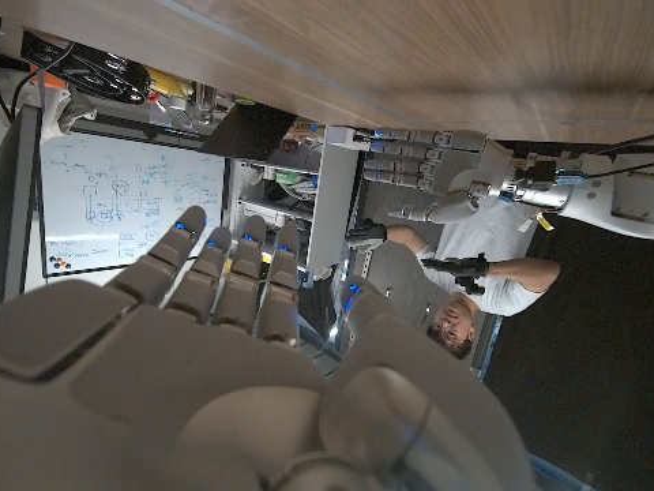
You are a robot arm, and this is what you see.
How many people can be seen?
One
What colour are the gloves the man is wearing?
Black
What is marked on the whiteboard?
It is covered in handwritten notes and diagrams.
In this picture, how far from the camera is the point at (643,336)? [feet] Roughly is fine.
5
